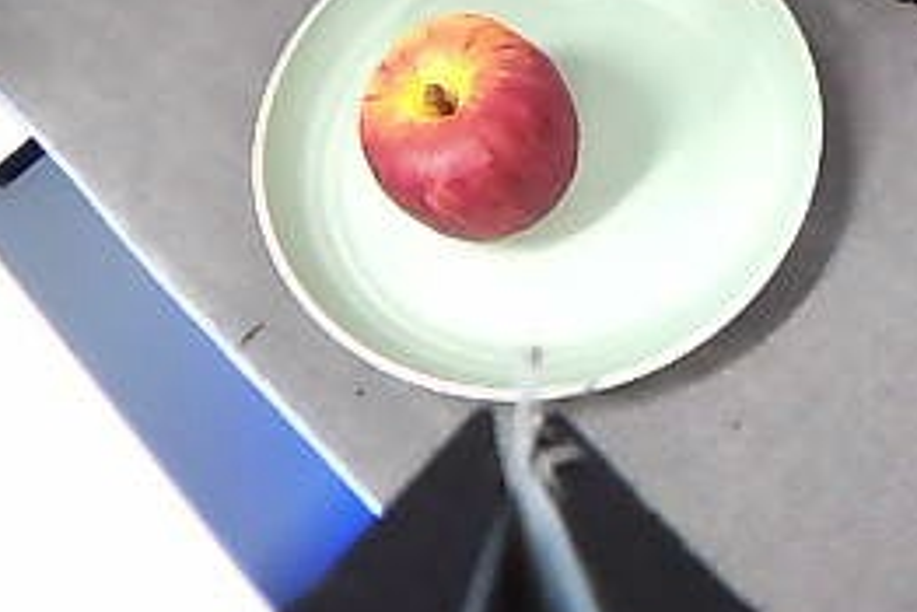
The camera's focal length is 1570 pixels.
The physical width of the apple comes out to 78 mm.
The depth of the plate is 556 mm.
